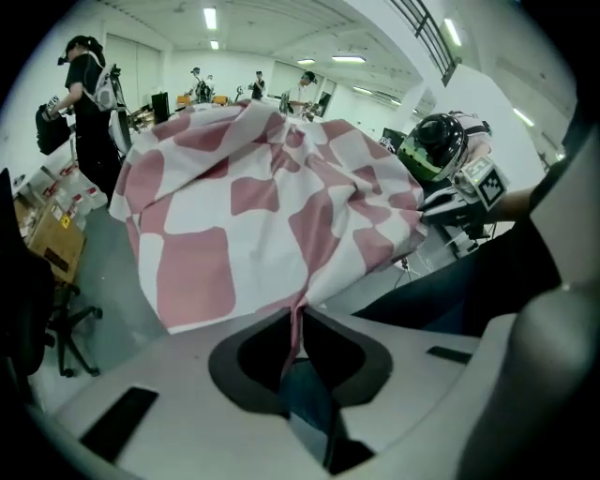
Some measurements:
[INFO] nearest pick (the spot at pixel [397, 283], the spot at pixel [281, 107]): the spot at pixel [397, 283]
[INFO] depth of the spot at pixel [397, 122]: 2.07 m
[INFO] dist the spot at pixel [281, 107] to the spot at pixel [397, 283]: 3.11 m
